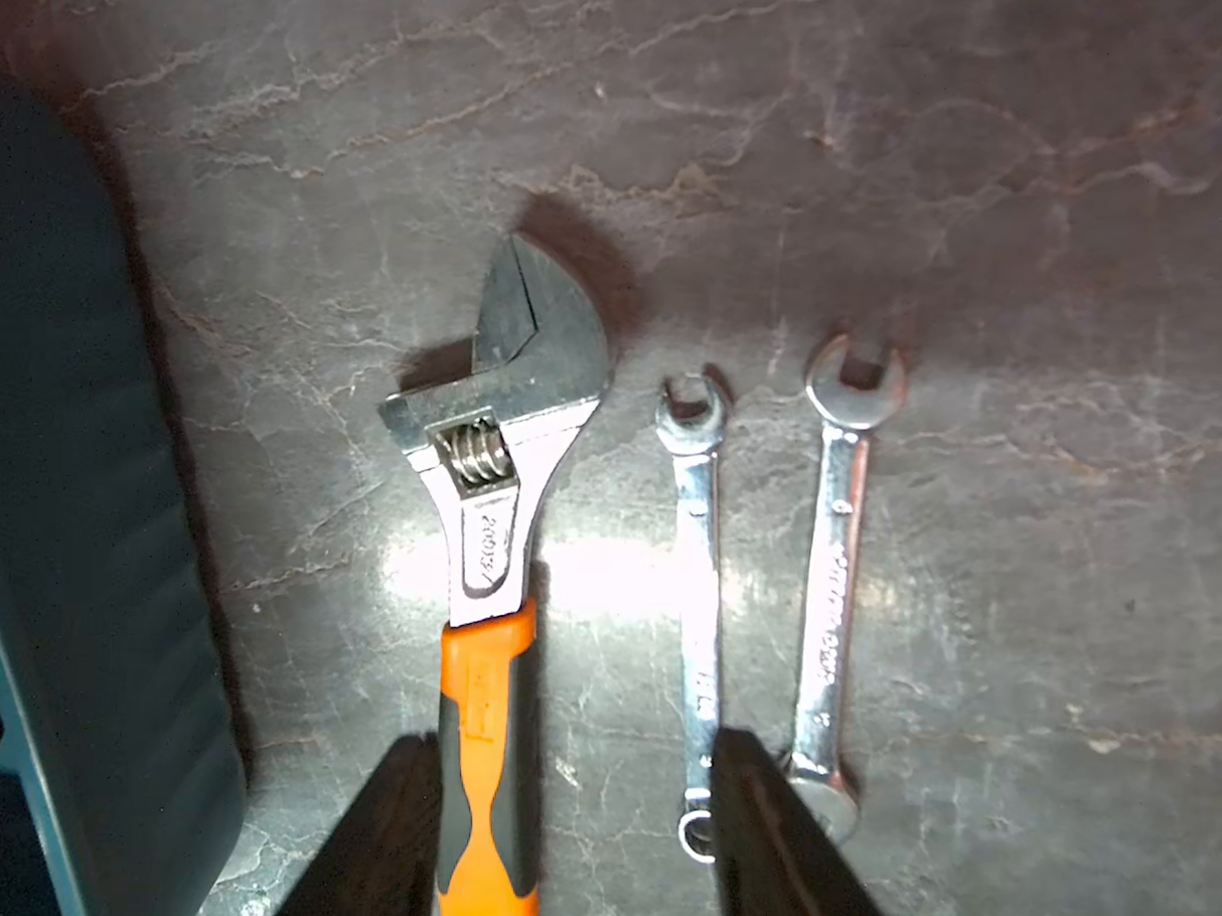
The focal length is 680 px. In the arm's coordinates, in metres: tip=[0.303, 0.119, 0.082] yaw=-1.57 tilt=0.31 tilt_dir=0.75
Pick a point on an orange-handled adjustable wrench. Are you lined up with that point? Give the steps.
Orange-handled adjustable wrench: pixel (488, 531)
Going straight down, the gripper lands at: (637, 542)
Gap right in the image ≈ -0.034 m
Gap up in the image ≈ 0.004 m
Image right, in the arm's axes = (cos(yaw), sin(yaw)) = (cos(-1.57), sin(-1.57)) = (0.001, -1.000)
Image up, in the arm's axes = (-sin(yaw), cos(yaw)) = (1.000, 0.001)
Move = gap right × image right + gap up × image up = -0.034 × (0.001, -1.000) + 0.004 × (1.000, 0.001) = (0.004, 0.034) m
Target = tip + move = (0.303, 0.119) + (0.004, 0.034) = (0.307, 0.153) m
Length of the move = √(0.004² + 0.034²) = 0.034 m
Lined up (within 0.02 m)? 0.034 ≥ 0.02, so no
